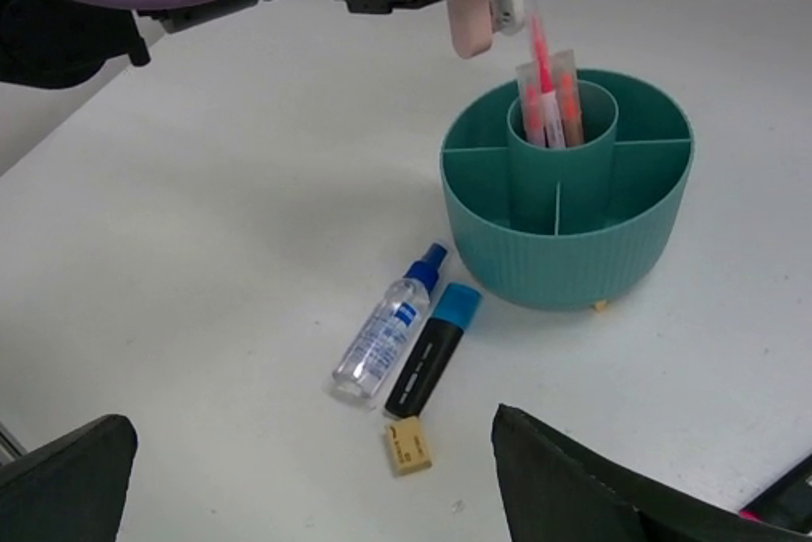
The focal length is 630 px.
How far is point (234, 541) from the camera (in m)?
0.409
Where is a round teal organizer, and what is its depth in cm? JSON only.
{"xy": [557, 227], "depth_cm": 36.0}
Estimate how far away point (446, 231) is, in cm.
49.5
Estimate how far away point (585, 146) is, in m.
0.351
